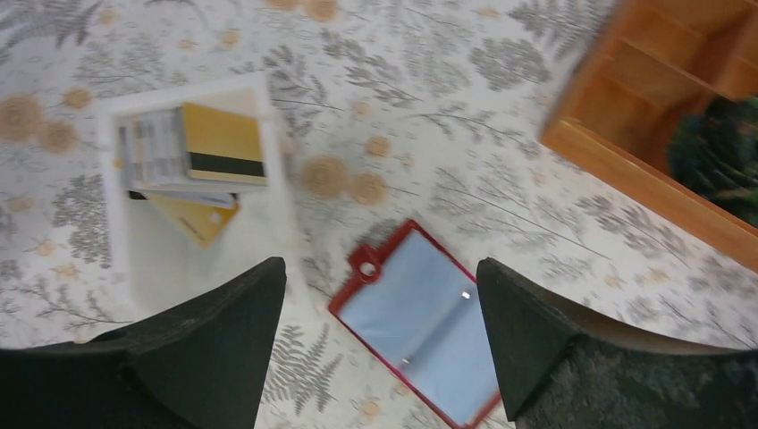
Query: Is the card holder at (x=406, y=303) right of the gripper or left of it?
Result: Right
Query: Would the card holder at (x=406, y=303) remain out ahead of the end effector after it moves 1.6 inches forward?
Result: Yes
